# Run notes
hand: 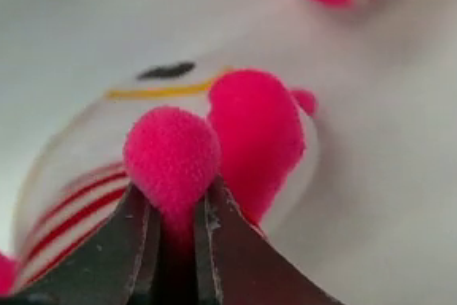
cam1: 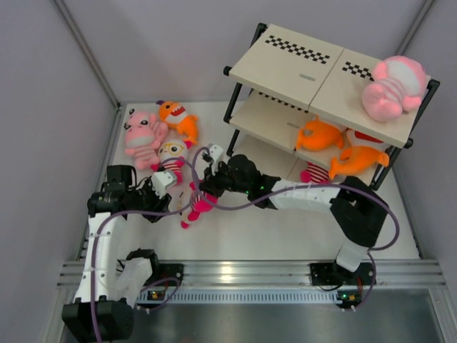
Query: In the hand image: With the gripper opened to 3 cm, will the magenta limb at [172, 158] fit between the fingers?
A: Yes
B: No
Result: A
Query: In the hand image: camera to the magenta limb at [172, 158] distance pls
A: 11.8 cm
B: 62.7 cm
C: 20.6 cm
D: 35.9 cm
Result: A
